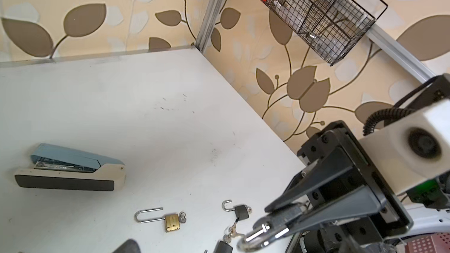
> If the stapler were pushed directly toward the centre of the photo, which way would it move in the image, left or right?
Right
> Suppose a robot must pull the stapler, not push it, so it lines up with the image centre. Which side of the stapler should the gripper hold, left or right?
Right
